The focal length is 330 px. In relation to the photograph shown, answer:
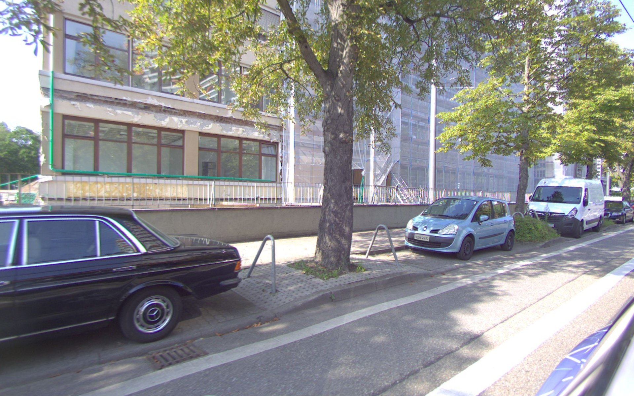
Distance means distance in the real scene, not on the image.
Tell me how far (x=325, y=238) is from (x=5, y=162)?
3098 inches

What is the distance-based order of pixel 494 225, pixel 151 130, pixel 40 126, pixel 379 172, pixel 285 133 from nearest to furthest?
pixel 494 225, pixel 40 126, pixel 151 130, pixel 285 133, pixel 379 172

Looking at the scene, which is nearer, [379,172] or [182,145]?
[182,145]

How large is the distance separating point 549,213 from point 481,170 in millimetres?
22655

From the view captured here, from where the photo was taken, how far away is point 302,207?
1074 cm

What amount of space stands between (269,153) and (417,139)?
43.6 ft

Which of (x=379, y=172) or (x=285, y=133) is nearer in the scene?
(x=285, y=133)

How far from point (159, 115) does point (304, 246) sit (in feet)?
38.8

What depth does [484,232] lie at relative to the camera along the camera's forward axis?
28.0 ft

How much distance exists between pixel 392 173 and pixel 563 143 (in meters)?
10.7

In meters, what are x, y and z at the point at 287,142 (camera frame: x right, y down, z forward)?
(-1.68, -3.26, 21.50)

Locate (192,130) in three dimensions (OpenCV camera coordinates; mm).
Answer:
(-6448, -3280, 17503)

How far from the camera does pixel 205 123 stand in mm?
17935

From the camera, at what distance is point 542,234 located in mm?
11501

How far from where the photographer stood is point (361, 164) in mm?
23230

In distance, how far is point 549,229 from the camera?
1173 cm

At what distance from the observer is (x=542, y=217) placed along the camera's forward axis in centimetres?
1327

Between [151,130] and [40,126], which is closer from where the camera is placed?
[40,126]

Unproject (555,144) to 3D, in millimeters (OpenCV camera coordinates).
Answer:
(13211, -2606, 17803)

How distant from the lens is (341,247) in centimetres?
871

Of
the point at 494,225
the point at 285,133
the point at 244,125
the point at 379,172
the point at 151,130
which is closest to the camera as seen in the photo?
the point at 494,225

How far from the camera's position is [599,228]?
15614 millimetres

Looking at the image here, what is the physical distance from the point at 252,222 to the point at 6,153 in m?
74.3
